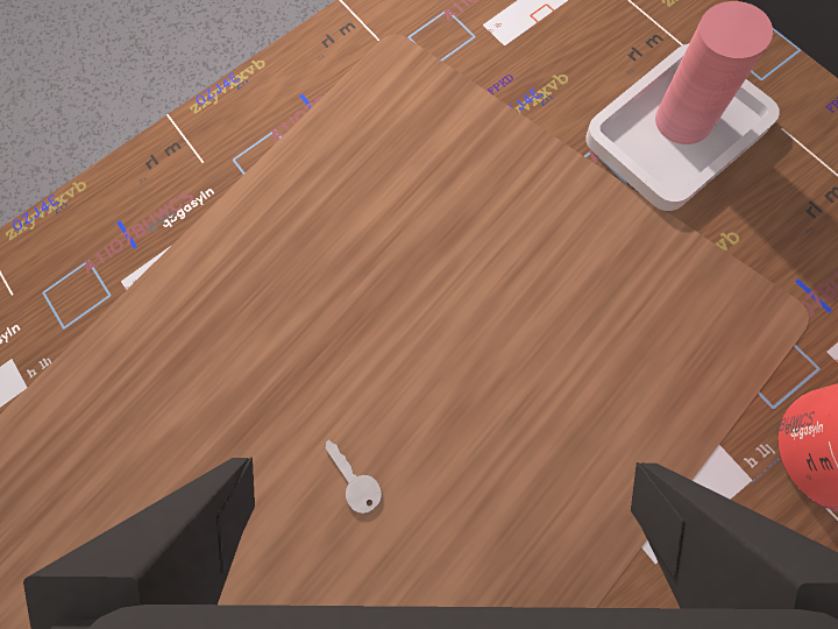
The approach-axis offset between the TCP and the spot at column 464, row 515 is 18.7 cm.
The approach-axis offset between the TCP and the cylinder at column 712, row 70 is 23.5 cm.
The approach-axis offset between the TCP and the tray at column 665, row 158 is 29.3 cm.
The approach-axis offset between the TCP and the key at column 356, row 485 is 19.9 cm.
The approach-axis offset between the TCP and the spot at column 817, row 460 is 15.0 cm.
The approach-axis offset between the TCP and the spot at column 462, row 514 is 18.7 cm.
